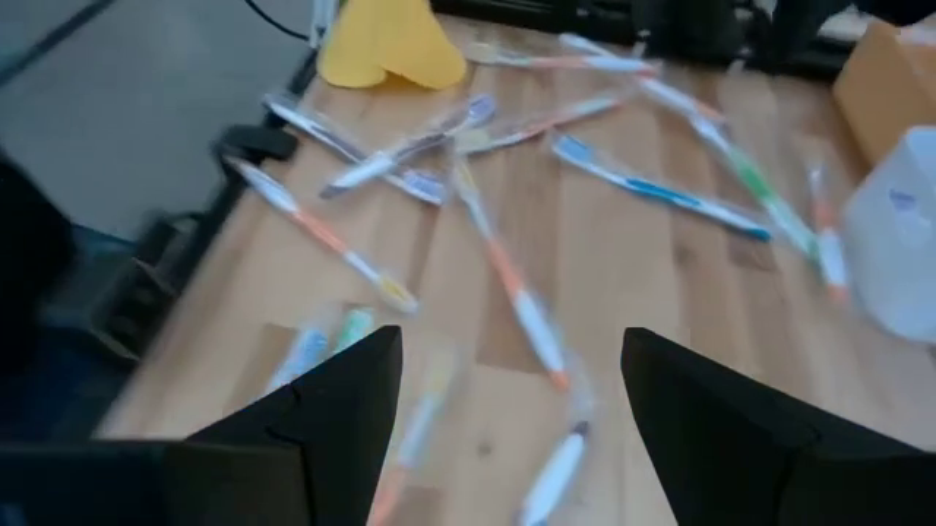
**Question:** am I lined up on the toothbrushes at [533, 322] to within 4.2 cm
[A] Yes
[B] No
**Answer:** [B]

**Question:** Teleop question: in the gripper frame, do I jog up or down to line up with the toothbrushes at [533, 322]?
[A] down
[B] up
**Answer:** [A]

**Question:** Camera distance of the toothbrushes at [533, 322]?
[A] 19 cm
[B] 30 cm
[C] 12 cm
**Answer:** [B]

